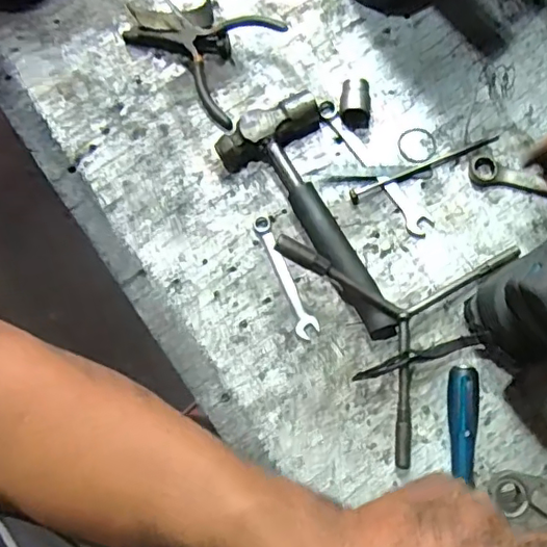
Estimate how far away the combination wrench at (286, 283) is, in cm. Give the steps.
Opposite edges: (254, 219), (310, 340)
Physical span across the view ~ 12.5 cm
Span in pixels = sqrt((310 - 254)**2 + (340 - 219)**2) = 133 px
Focal length ~ 590 px
Depth = focal length * physical span / span in pixels = 590 * 12.5 / 133 = 55.5 cm
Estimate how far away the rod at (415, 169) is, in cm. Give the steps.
Opposite edges: (350, 203), (499, 135)
Physical span across the view ~ 16.3 cm
Span in pixels = sqrt((499 - 350)**2 + (203 - 135)**2) = 164 px
Depth = focal length * physical span / span in pixels = 590 * 16.3 / 164 = 58.6 cm
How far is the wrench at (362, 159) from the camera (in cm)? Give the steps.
Opposite edges: (324, 105), (426, 233)
Physical span across the view ~ 16.2 cm
Span in pixels = sqrt((426 - 324)**2 + (233 - 105)**2) = 164 px
Depth = focal length * physical span / span in pixels = 590 * 16.2 / 164 = 58.3 cm
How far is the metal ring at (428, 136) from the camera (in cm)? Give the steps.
Opposite edges: (396, 145), (437, 145)
Physical span across the view ~ 4.2 cm
Span in pixels = 437 - 396 = 41 px
Depth = focal length * physical span / span in pixels = 590 * 4.2 / 41 = 60.4 cm
